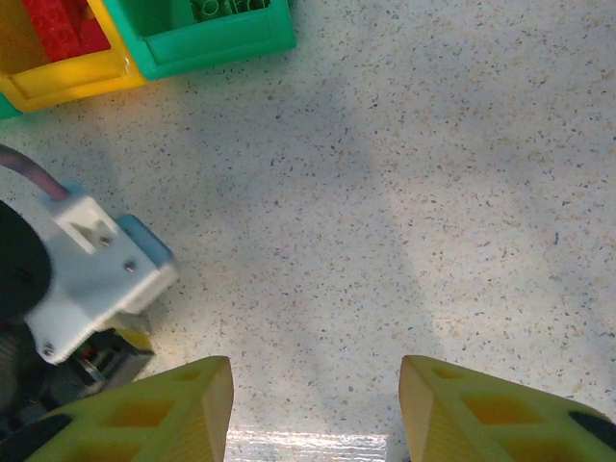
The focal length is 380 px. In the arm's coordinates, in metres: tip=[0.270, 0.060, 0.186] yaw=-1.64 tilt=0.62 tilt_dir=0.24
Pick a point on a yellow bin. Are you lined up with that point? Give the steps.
Yellow bin: pixel (66, 85)
Going straight down, the gripper lands at: (367, 315)
Error right in the image ≈ -0.226 m
Error up in the image ≈ 0.180 m
Image right, in the arm's axes = (cos(yaw), sin(yaw)) = (cos(-1.64), sin(-1.64)) = (-0.069, -0.998)
Image up, in the arm's axes = (-sin(yaw), cos(yaw)) = (0.998, -0.069)
Move = error right * image right + error up * image up = -0.226 * (-0.069, -0.998) + 0.180 * (0.998, -0.069) = (0.195, 0.213) m
Goal = tip + move = (0.270, 0.060) + (0.195, 0.213) = (0.465, 0.273) m
Distance to move = sqrt(0.195^2 + 0.213^2) = 0.289 m
Lined up (within 0.02 m)? 0.289 >= 0.02, so no
